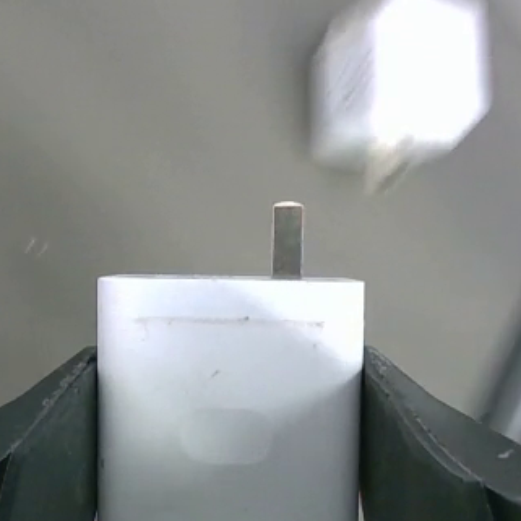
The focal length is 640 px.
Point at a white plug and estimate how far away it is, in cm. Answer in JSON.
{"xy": [228, 375], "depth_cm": 12.0}
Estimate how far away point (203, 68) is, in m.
0.306
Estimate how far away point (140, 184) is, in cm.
28.3
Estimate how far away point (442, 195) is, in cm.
37.8
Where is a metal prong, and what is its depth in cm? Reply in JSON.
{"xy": [286, 245], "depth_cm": 14.1}
